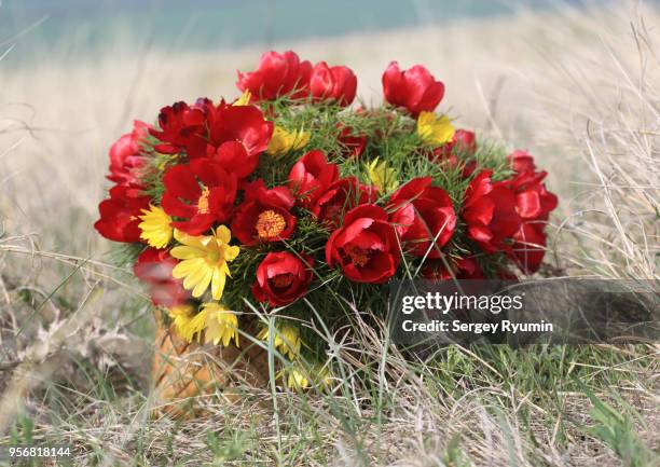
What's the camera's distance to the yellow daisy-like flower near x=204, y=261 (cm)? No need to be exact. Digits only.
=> 86
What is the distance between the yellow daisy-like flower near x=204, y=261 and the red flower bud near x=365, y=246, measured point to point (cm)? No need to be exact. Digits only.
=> 13
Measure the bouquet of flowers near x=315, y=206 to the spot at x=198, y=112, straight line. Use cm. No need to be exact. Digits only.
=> 12
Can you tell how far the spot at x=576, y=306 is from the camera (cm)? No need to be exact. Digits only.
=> 94
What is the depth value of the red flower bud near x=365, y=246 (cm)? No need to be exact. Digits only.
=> 83
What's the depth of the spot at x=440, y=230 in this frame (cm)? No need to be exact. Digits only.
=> 86
